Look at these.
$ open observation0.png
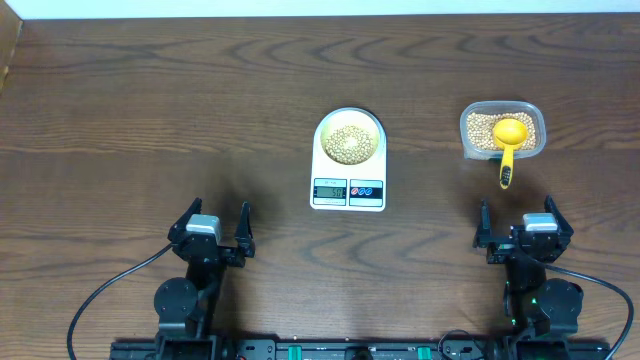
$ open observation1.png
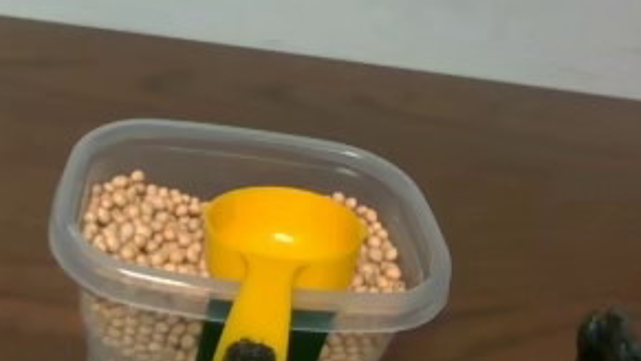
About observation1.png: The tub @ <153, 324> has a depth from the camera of 26.4 centimetres.
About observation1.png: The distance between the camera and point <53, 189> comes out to 38.9 centimetres.
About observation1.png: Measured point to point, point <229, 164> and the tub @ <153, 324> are 10.2 centimetres apart.
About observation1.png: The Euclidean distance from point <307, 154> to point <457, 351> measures 11.8 centimetres.
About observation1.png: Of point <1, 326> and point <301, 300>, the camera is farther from point <1, 326>.
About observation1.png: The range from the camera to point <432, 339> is 36.4 centimetres.
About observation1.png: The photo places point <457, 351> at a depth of 36.2 centimetres.
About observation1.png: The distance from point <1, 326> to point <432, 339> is 20.4 centimetres.
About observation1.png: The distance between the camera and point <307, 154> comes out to 34.9 centimetres.
